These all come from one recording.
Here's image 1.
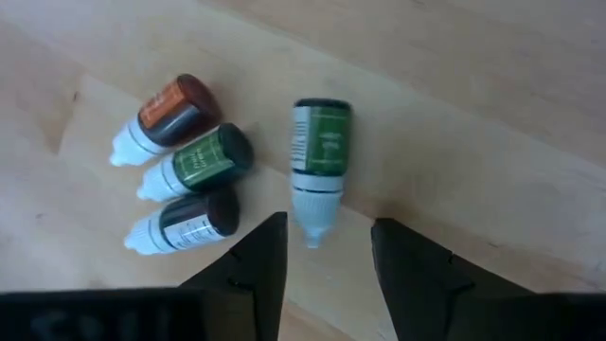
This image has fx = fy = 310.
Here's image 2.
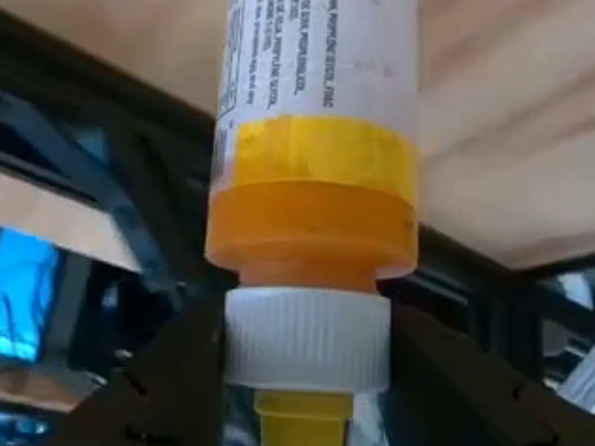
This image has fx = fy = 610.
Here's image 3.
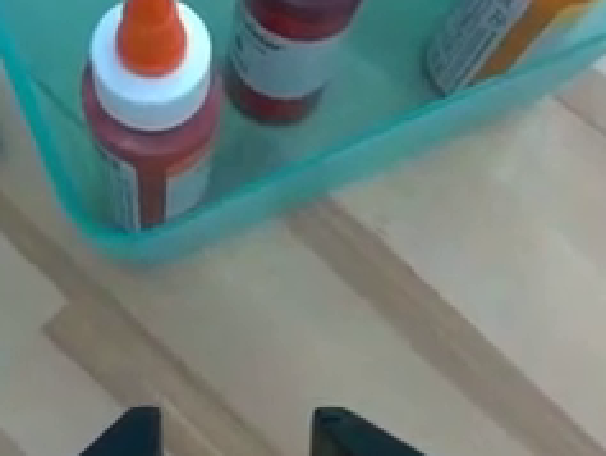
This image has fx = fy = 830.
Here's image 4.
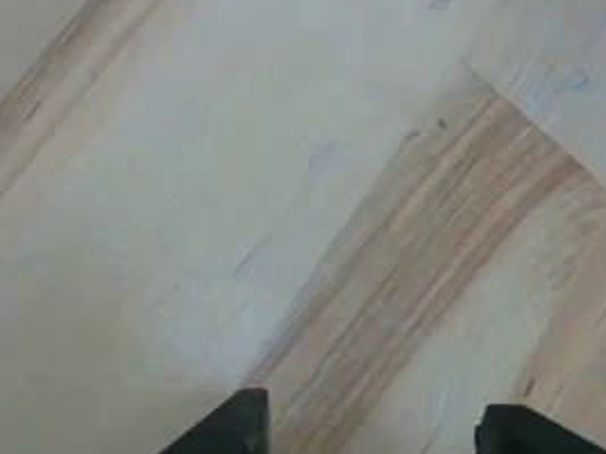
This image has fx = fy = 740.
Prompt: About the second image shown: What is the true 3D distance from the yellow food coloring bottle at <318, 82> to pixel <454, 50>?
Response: Around 107mm.

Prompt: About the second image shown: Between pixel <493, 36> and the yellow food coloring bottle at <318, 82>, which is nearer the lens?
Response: The yellow food coloring bottle at <318, 82>.

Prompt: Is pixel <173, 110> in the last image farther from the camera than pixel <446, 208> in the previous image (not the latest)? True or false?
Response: False.

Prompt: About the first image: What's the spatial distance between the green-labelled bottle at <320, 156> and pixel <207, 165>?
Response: Around 39mm.

